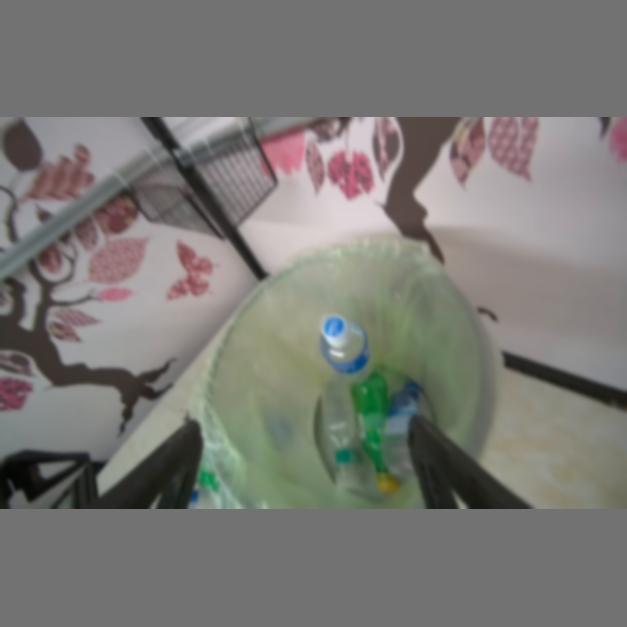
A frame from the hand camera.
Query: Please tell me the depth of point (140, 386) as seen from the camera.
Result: 673 millimetres.
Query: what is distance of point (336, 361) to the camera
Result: 291 millimetres.
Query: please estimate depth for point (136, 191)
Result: 521 millimetres.
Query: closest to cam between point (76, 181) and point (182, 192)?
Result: Point (76, 181).
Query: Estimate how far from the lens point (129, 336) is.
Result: 622 millimetres.
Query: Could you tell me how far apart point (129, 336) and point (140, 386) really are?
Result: 159 millimetres.
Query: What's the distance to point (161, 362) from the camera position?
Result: 700 millimetres.
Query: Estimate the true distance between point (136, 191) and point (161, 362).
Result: 463 millimetres.
